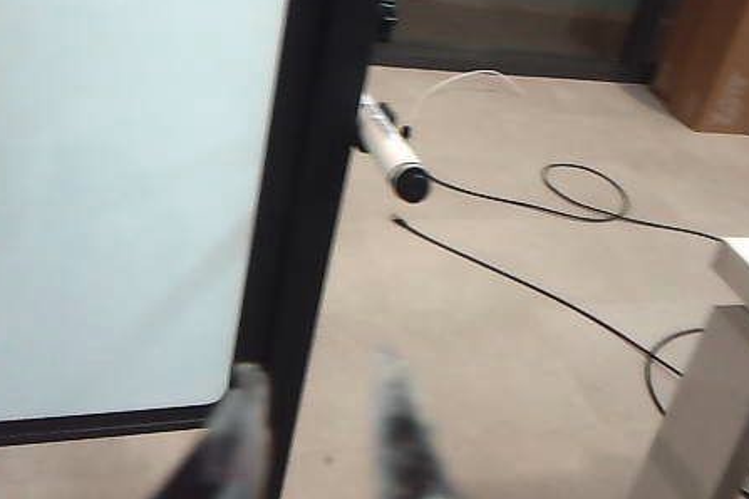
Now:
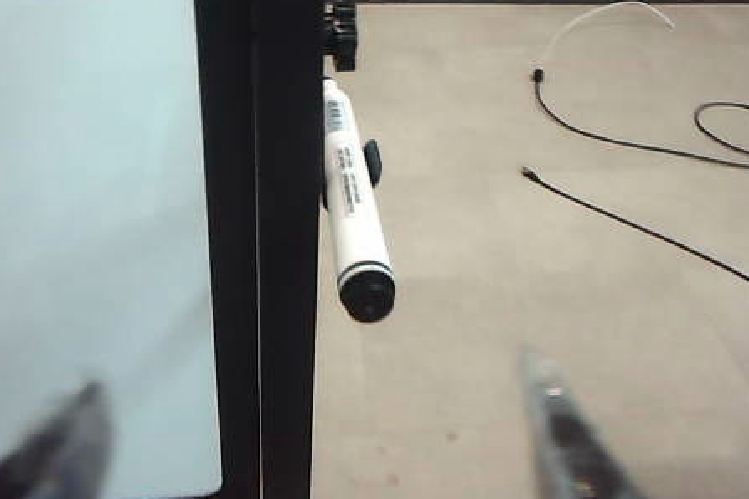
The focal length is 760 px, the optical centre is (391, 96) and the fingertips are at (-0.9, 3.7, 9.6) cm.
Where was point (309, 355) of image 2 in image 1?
[323, 267]
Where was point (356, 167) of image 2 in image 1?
[380, 115]
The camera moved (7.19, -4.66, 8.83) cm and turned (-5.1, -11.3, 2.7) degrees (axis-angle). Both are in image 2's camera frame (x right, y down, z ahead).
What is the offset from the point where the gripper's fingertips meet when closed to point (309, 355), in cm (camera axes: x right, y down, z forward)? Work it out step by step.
In image 1: (323, 267)
Lens distortion: small
Corrected for the turn = (323, 267) rotated by (5.1, 11.3, -2.7) degrees = (480, 197)
Shift in x = 480 - 309 = 171 px
Pixels from centre = 480 - 391 = 89 px
Depth = (focal length * move right - pixels from centre * move ahead) / shift = (760 * 7.19 - 89 * 8.83) / 171 = (5464.4 - 785.87) / 171 = 4678.53 / 171 = 27.4 cm
Right of the camera = (x - centre x) * depth / focal length = (309 - 391) * 27.4 / 760 = -3.0 cm
Down from the camera = (y - centre y) * depth / focal length = (355 - 96) * 27.4 / 760 = 9.3 cm
Offset = (right, down, depth) - fingertips = (-3.0, 9.3, 27.4) - (-0.9, 3.7, 9.6) = (-2.1, 5.6, 17.8) cm
Between the fingers? no
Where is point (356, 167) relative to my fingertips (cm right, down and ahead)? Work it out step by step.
In image 1: (380, 115)
Lens distortion: small
Corrected for the turn = (380, 115) rotated by (5.1, 11.3, -2.7) degrees = (531, 44)
Shift in x = 531 - 356 = 175 px
Pixels from centre = 531 - 391 = 140 px
Depth = (focal length * move right - pixels from centre * move ahead) / shift = (760 * 7.19 - 140 * 8.83) / 175 = (5464.4 - 1236.2) / 175 = 4228.2 / 175 = 24.2 cm
Right of the camera = (x - centre x) * depth / focal length = (356 - 391) * 24.2 / 760 = -1.1 cm
Down from the camera = (y - centre y) * depth / focal length = (167 - 96) * 24.2 / 760 = 2.3 cm
Offset = (right, down, depth) - fingertips = (-1.1, 2.3, 24.2) - (-0.9, 3.7, 9.6) = (-0.2, -1.4, 14.6) cm
Between the fingers? no
